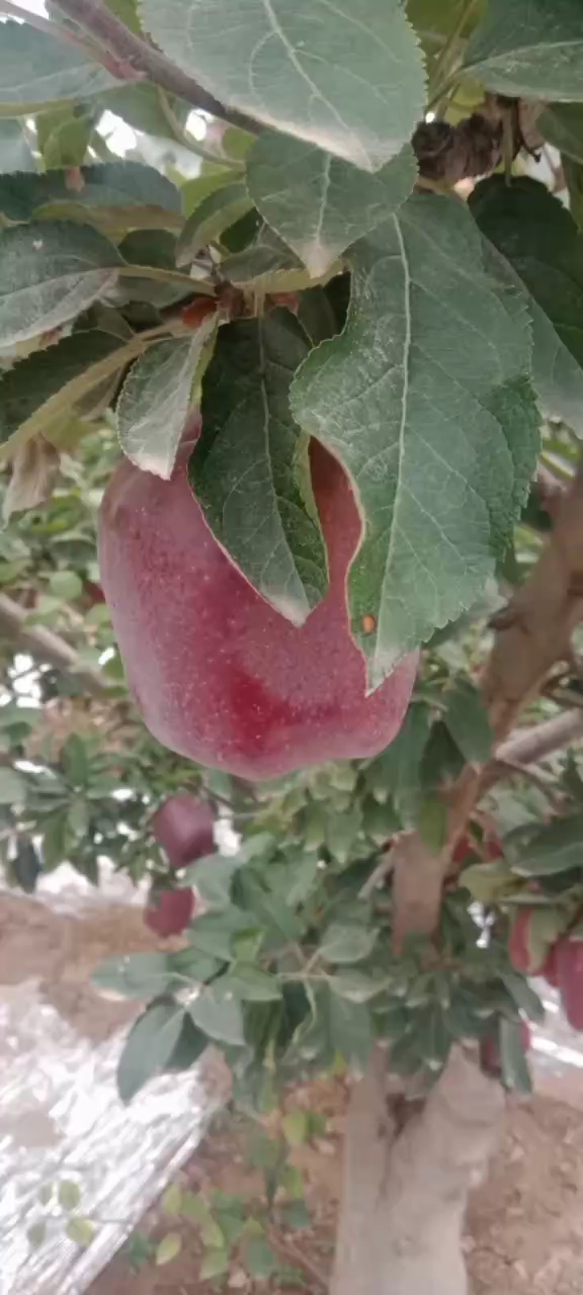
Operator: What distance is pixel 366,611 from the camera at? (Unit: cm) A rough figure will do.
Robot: The depth is 28 centimetres.
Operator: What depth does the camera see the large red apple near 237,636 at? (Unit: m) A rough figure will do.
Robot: Roughly 0.37 metres.
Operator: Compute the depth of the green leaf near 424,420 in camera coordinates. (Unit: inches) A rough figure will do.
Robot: 11 inches, roughly.
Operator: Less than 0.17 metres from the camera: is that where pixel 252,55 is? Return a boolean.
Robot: False
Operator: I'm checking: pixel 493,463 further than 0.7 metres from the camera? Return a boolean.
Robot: False
